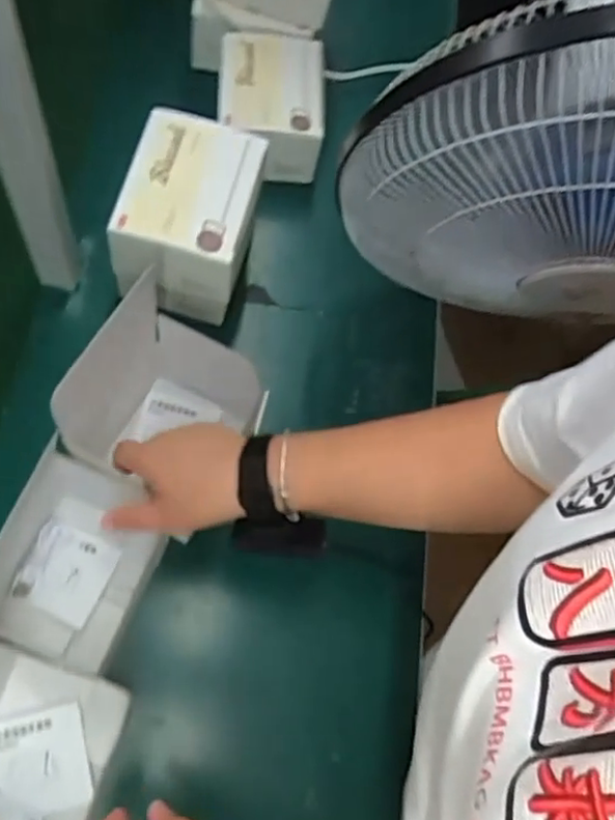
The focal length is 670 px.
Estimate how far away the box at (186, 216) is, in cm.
68.3
